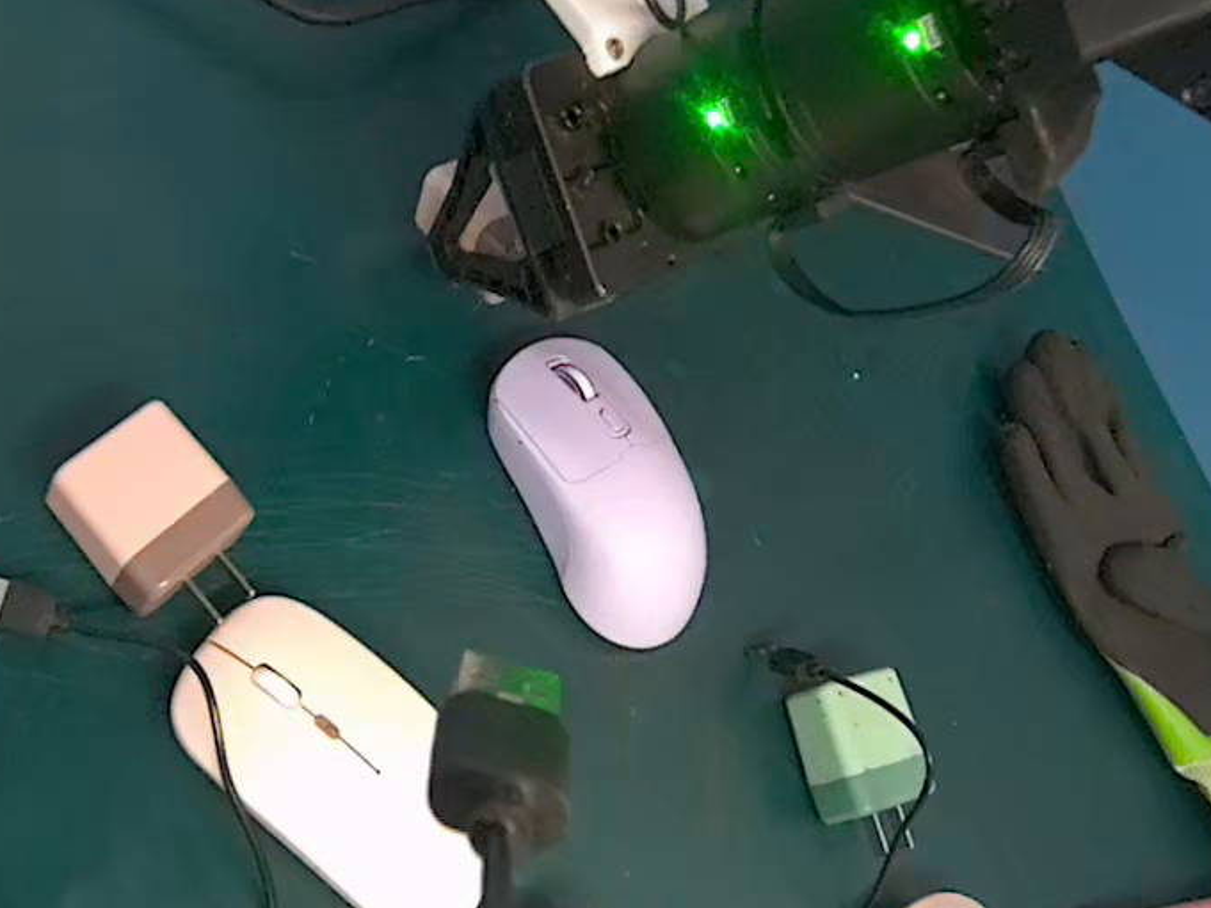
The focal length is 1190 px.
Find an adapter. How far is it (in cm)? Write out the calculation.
Pixel: (153, 514)
Edge pixels: (96, 441), (198, 569)
Apparent size = √((198 - 96)² + (569 - 441)²) = 164 px
Actual size ≈ 4.4 cm
Distance = focal length × actual size / apparent size = 1190 × 4.4 / 164 = 31.9 cm
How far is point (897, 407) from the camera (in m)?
0.530
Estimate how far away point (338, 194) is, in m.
0.431
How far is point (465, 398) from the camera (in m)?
0.427
